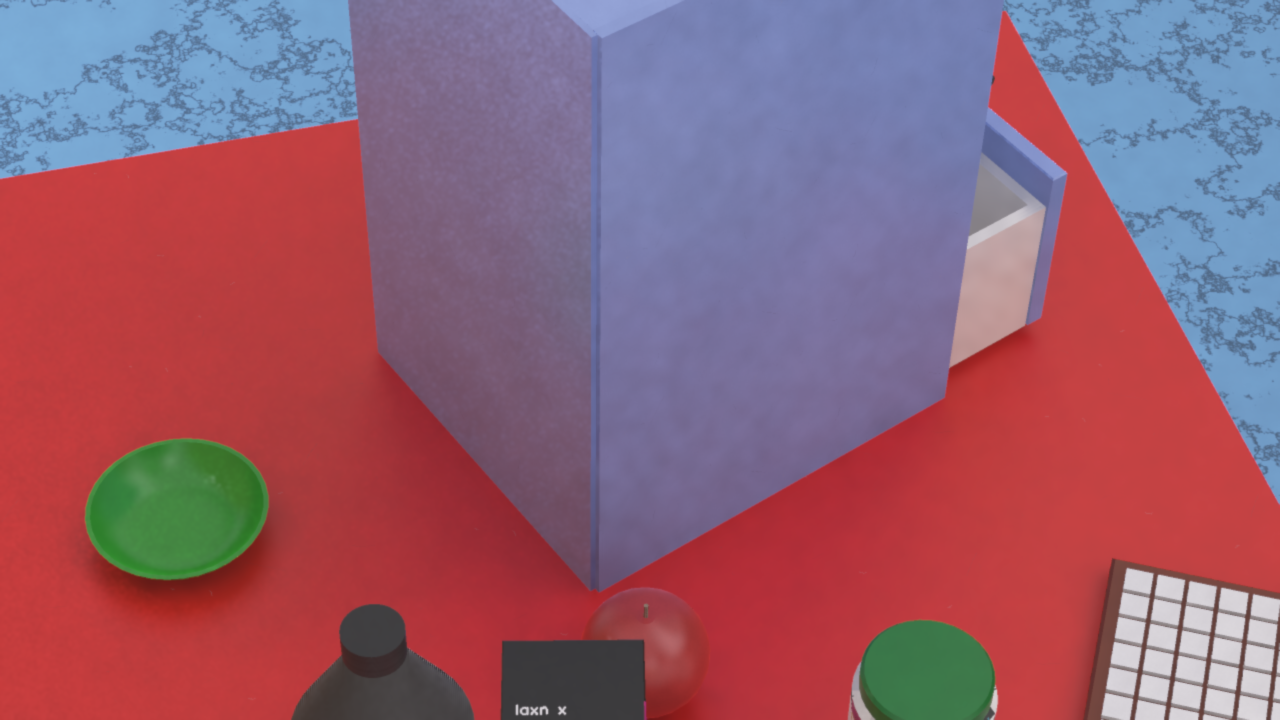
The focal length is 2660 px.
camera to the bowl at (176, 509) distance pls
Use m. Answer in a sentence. It's roughly 1.64 metres from the lens.
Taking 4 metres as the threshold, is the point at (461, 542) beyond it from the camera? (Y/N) N
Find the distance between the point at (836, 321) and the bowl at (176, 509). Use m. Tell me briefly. Straight line: 0.42 metres.
